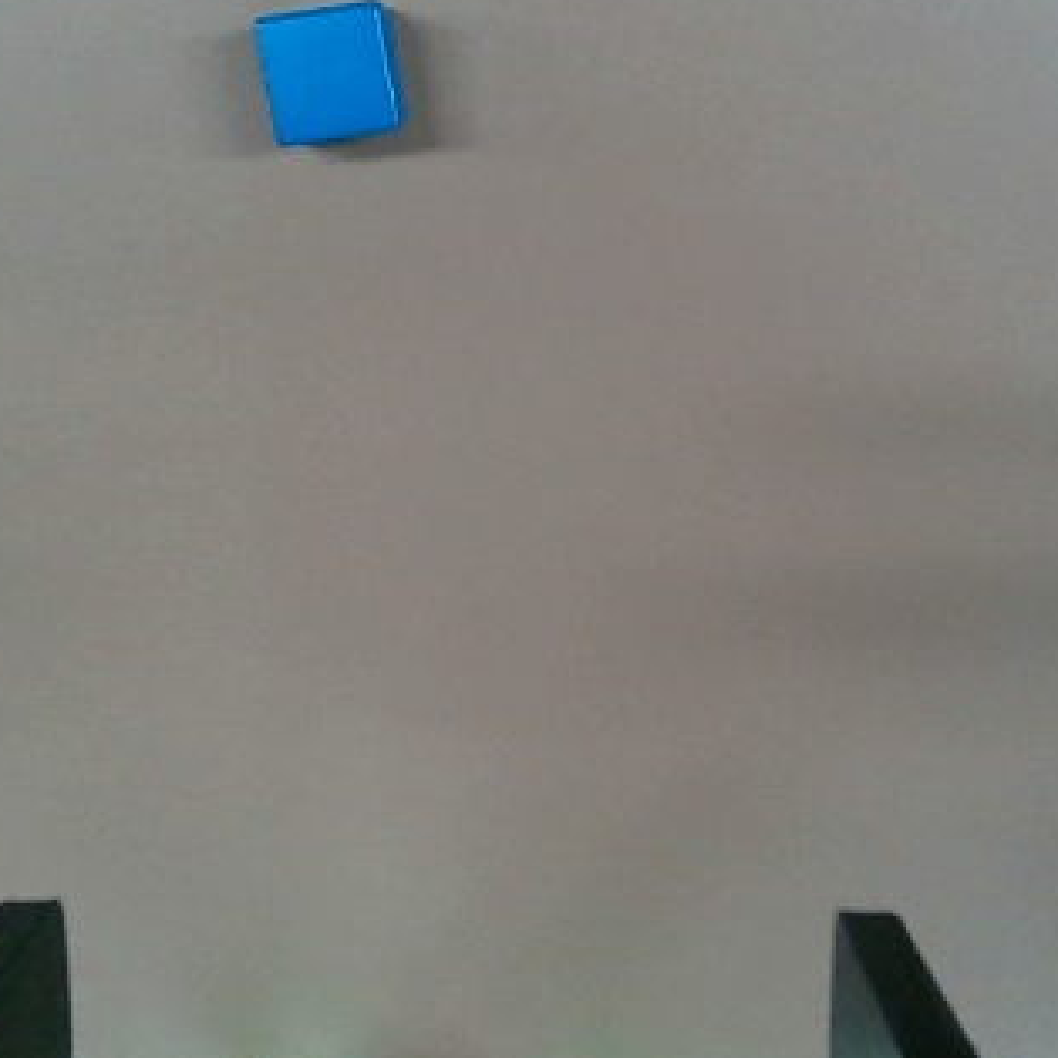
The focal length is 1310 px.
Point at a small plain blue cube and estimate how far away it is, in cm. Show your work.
Position in the image: (328, 58)
Endpoints: (263, 84), (400, 64)
Size in the image = √((400 - 263)² + (84 - 64)²) = 138 px
Physical size ≈ 5.4 cm
Distance from the camera = focal length · physical size / size in the image = 1310 · 5.4 / 138 = 51.3 cm
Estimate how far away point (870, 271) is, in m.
0.59
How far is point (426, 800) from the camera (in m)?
0.66
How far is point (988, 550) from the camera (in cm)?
62.8
